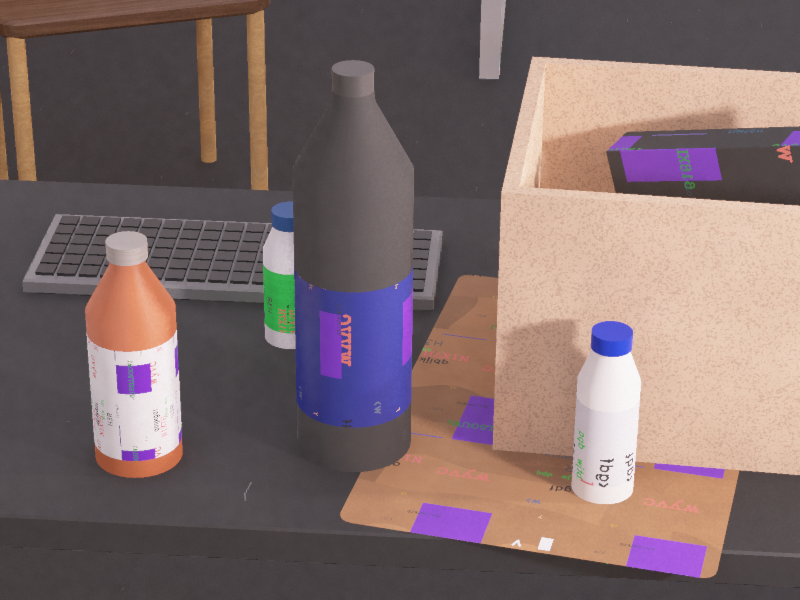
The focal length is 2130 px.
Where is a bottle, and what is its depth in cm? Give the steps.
Position in the image: (133, 364)
Endpoints: (126, 231), (139, 477)
Span in the image = √((139 - 126)² + (477 - 231)²) = 246 px
True span ≈ 19.0 cm
Distance from the camera = focal length × true span / span in the image = 2130 × 19.0 / 246 = 164.5 cm
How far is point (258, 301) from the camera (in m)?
1.839
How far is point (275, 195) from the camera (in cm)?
202.8
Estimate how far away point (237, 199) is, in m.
2.020
